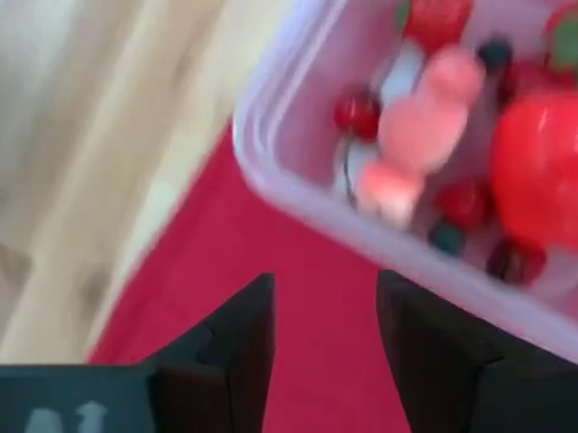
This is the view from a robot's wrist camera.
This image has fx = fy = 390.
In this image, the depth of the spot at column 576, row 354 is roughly 0.158 m.
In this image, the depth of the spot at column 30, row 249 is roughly 0.203 m.
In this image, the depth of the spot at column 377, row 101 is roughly 0.183 m.
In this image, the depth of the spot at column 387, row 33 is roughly 0.191 m.
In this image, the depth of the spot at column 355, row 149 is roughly 0.185 m.
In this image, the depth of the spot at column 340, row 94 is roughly 0.191 m.
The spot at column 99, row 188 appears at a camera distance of 0.203 m.
